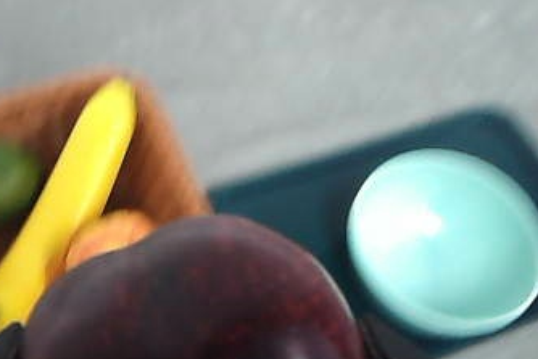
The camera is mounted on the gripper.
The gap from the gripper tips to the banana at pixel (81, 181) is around 33.8 cm.
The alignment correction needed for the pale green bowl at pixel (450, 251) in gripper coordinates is 17.7 cm to the right and 16.5 cm down.
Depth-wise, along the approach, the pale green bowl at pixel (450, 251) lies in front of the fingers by 35.4 cm.
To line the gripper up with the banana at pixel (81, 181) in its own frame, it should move 7.2 cm to the left and 9.7 cm down.
